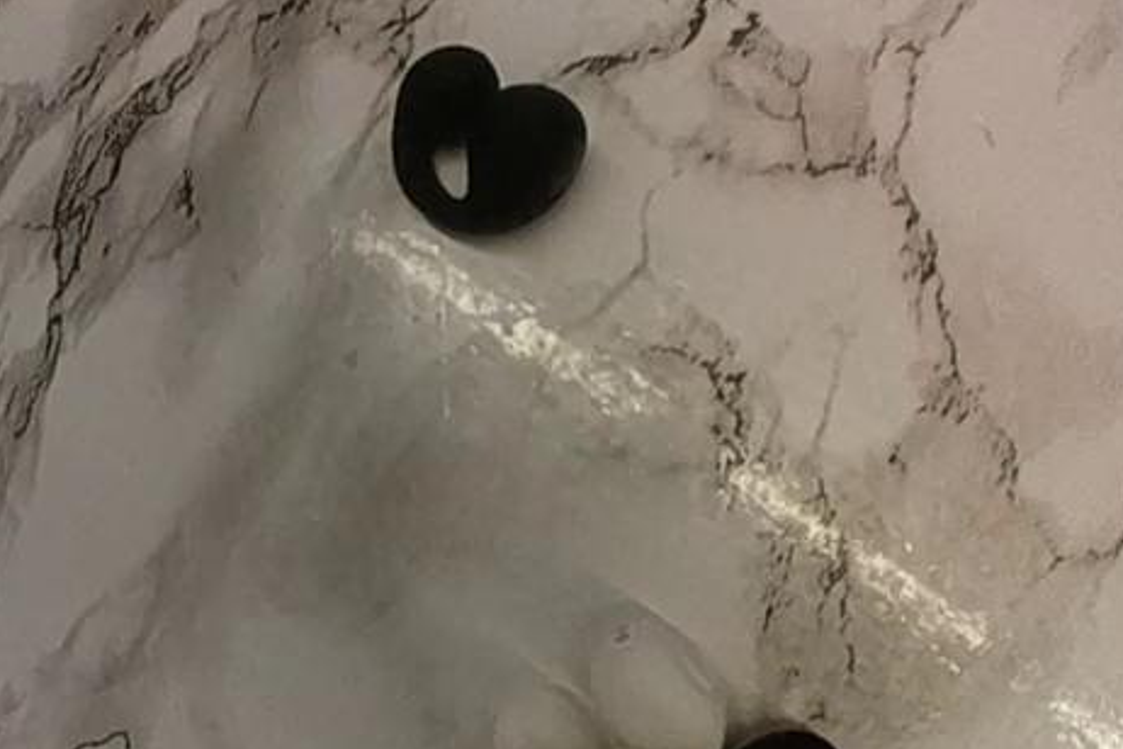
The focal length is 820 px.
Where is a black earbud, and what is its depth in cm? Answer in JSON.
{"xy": [521, 132], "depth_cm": 9.5}
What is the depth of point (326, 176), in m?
0.11
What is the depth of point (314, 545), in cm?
10.8
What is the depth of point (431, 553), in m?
0.10
